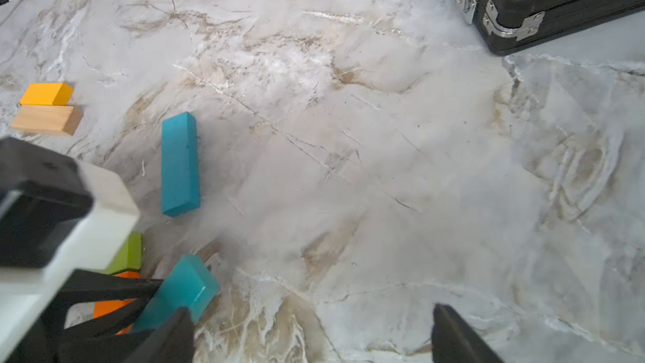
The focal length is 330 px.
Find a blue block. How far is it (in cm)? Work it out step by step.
Location: (180, 197)
Opposite edges: (180, 114), (180, 214)
Apparent span = 214 - 114 = 100 px
Real span ~ 9.1 cm
Distance = focal length * real span / apparent span = 330 * 9.1 / 100 = 30.0 cm
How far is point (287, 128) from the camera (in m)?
0.292
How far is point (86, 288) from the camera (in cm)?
17.4
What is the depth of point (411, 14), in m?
0.305
